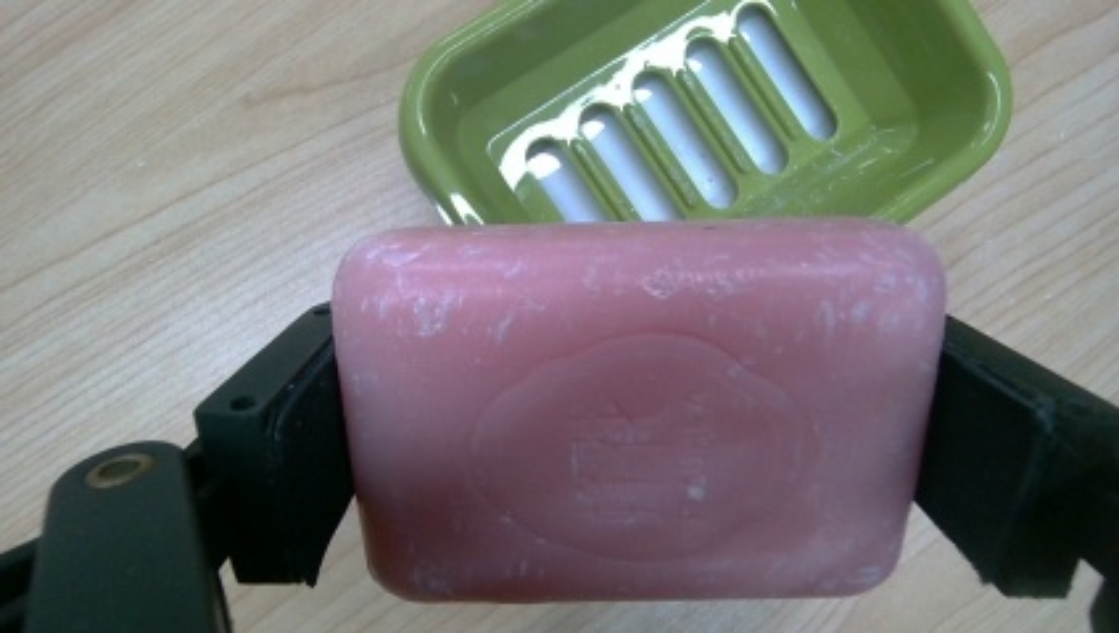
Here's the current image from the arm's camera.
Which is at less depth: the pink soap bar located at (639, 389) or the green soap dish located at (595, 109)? The pink soap bar.
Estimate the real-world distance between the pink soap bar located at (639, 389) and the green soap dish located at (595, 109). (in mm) About 100 mm.
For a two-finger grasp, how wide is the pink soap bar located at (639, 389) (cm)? About 5.1 cm.
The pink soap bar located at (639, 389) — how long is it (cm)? About 7.6 cm.
